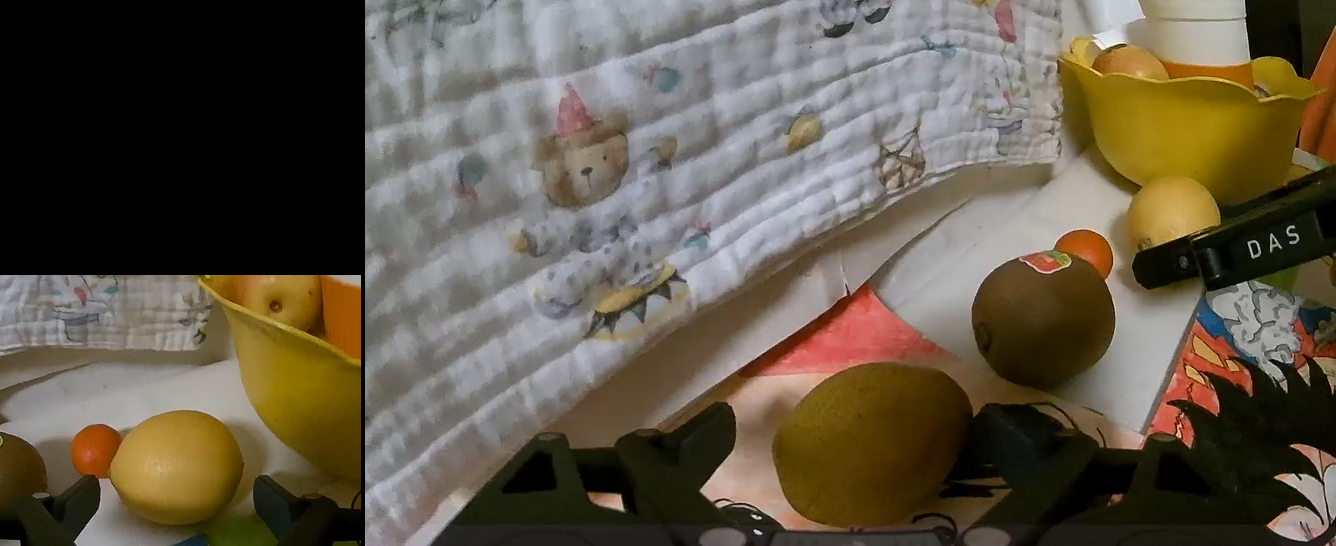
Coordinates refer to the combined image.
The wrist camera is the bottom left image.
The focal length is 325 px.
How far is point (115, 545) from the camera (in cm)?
15.3
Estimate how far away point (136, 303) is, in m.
0.201
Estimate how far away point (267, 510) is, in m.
0.115
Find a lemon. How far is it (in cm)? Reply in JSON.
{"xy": [177, 466], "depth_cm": 13.9}
